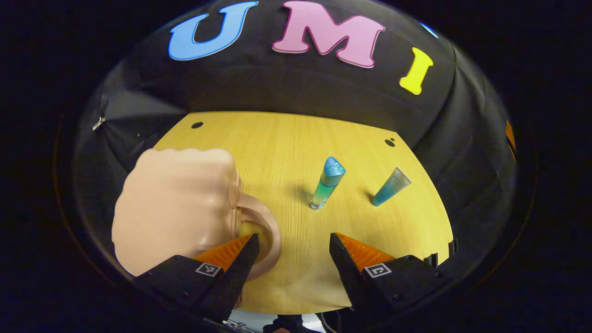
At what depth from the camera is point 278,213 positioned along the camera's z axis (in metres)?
0.317

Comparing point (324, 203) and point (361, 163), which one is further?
point (361, 163)

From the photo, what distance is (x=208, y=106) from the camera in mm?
529

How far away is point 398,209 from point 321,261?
0.282m

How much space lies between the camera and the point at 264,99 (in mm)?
531

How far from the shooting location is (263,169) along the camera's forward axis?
15.85 inches

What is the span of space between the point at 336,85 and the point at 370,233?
0.566 m

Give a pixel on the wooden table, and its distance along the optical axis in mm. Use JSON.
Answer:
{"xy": [286, 138], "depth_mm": 511}

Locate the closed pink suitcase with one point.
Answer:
(178, 203)

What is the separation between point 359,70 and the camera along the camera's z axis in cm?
39.9

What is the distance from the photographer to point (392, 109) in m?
0.553

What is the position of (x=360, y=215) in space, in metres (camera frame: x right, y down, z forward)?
(0.153, 0.131, 0.337)

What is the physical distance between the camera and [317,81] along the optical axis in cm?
46.2

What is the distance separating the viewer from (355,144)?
547 mm

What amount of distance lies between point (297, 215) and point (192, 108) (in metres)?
0.698

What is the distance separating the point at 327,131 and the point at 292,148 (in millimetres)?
200

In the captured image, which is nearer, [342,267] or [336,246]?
[342,267]

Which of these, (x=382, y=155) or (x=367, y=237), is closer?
(x=367, y=237)

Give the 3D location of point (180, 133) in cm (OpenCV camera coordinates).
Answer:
(-50.6, -17.5, 47.0)
